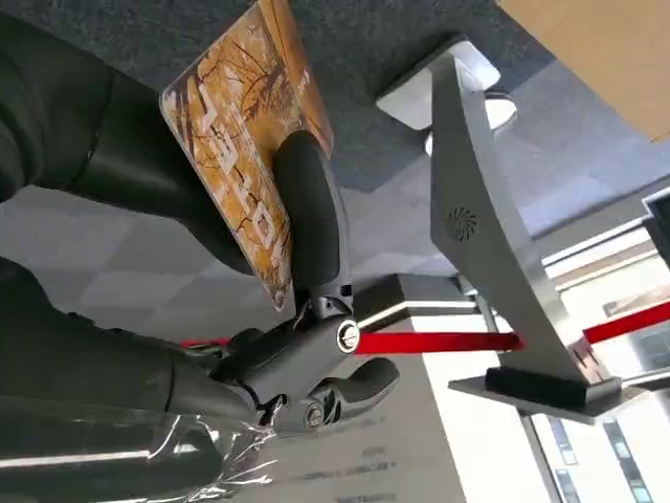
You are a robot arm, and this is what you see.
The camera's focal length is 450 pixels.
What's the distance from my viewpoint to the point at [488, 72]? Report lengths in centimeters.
About 146.7 cm.
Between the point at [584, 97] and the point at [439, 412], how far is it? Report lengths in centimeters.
Roughly 220.7 cm.
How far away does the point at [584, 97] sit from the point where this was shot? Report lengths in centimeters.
It's roughly 184.5 cm from the lens.
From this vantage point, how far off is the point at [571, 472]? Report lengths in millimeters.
Depth: 3604 mm.
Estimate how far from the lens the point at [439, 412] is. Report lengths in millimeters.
It's about 3181 mm away.
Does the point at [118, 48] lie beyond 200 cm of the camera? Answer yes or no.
No.
